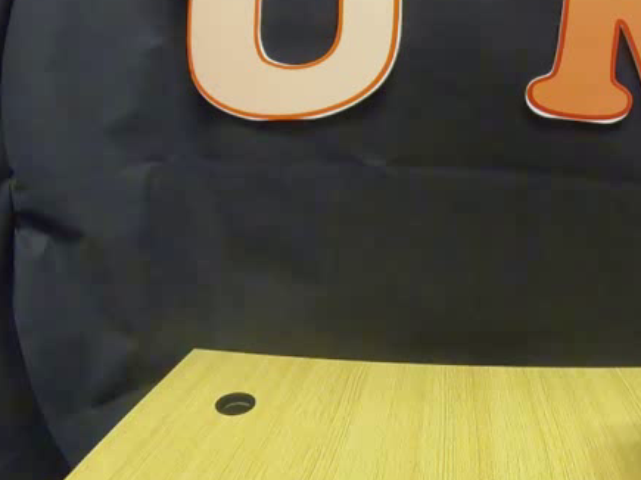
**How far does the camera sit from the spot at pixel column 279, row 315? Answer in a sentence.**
The distance from the camera to the spot at pixel column 279, row 315 is 64.2 cm.

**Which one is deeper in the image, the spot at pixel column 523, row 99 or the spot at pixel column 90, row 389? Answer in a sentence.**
Seen from the camera, of the spot at pixel column 90, row 389 and the spot at pixel column 523, row 99 the further one is the spot at pixel column 90, row 389.

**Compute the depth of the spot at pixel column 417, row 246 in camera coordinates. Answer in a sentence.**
The spot at pixel column 417, row 246 appears at a camera distance of 54.9 cm.

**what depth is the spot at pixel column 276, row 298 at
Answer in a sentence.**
The spot at pixel column 276, row 298 sits 63.1 cm from the camera.

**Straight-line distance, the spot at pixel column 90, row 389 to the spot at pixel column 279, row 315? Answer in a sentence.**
The segment joining the spot at pixel column 90, row 389 and the spot at pixel column 279, row 315 has a length of 35.5 cm.

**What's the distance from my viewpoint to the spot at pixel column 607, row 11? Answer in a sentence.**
The distance from the camera to the spot at pixel column 607, row 11 comes out to 37.7 cm.

